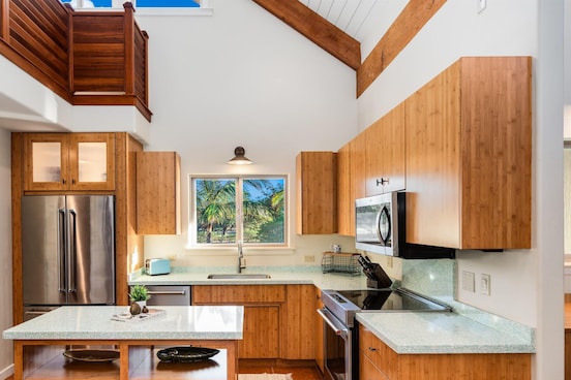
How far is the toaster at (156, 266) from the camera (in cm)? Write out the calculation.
Edge pixels: (144, 266), (170, 266)
Actual size ≈ 28.0 cm
Apparent size = 170 - 144 = 26 px
Focal length ≈ 420 px
Depth = focal length * actual size / apparent size = 420 * 28.0 / 26 = 452.3 cm
